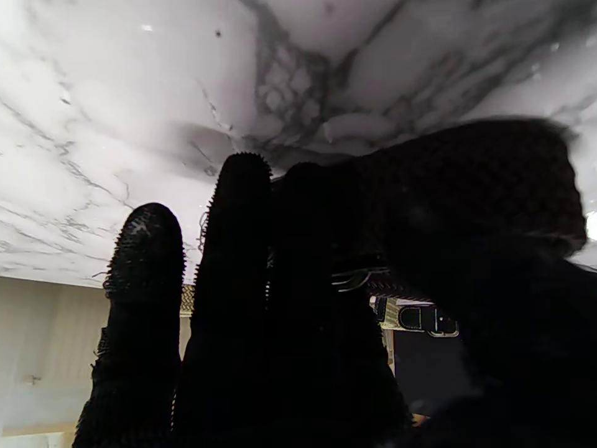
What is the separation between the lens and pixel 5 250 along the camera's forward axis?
263 millimetres

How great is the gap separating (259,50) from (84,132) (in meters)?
0.068

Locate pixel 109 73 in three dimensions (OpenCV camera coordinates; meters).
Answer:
(-0.047, -0.038, 0.083)

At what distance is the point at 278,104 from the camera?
93mm

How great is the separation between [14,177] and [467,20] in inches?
6.72

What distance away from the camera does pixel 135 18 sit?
0.224 feet

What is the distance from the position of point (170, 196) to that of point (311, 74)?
0.097 meters

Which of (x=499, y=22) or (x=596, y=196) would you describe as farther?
(x=596, y=196)

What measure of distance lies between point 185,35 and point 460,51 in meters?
0.060

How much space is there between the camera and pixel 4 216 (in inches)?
7.28

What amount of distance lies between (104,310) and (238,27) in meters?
0.540

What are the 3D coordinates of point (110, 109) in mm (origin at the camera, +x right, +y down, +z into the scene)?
(-54, -33, 96)

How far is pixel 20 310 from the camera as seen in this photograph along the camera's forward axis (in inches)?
17.16

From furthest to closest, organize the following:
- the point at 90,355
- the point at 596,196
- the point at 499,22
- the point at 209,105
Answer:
the point at 90,355, the point at 596,196, the point at 209,105, the point at 499,22

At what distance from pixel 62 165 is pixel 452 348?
0.485 m

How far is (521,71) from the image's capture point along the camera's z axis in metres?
0.080

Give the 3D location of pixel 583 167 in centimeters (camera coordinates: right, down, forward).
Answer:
(9.8, -2.0, 12.0)

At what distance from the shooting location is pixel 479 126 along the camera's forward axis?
9.4 cm

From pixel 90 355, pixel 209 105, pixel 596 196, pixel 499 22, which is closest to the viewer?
pixel 499 22

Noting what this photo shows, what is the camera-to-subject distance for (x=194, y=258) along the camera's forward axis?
0.267 m

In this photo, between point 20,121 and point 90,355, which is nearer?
point 20,121

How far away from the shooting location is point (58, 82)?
86 millimetres
